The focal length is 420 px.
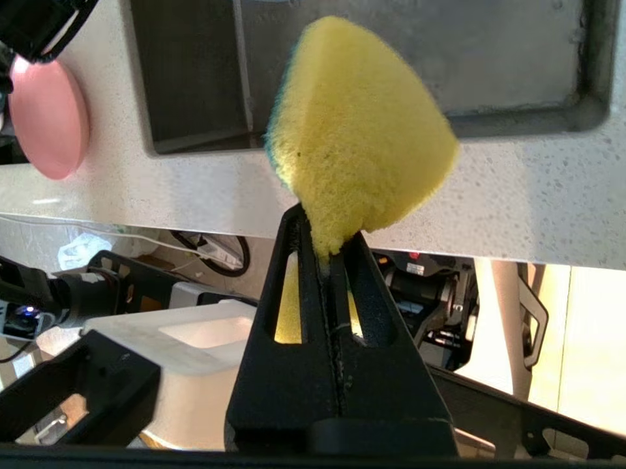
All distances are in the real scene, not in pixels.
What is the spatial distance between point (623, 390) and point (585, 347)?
131 millimetres

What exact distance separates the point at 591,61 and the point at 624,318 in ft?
3.211

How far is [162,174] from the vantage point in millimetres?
552

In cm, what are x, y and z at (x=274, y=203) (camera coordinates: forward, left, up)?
(47.2, 4.4, 3.4)

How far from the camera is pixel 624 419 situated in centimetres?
118.5

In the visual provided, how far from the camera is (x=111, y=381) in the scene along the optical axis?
30.4 cm

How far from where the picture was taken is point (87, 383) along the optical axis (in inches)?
12.45

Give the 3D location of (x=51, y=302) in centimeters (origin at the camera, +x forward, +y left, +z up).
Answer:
(55.8, 36.7, -9.6)

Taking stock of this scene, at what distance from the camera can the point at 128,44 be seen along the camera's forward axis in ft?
1.746

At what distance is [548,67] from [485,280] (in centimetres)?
66.6

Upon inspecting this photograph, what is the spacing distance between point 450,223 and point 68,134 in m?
0.583

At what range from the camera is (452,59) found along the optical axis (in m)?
0.544

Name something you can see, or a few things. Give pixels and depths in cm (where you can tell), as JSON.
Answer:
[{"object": "yellow sponge", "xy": [357, 129]}, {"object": "salmon-pink plate", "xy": [47, 123], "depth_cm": 64.7}]

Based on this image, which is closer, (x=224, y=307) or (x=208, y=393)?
(x=208, y=393)

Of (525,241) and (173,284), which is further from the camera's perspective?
(173,284)

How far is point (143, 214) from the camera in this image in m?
0.591

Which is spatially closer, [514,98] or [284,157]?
[284,157]

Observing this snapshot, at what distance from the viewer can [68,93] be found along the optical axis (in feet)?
1.951
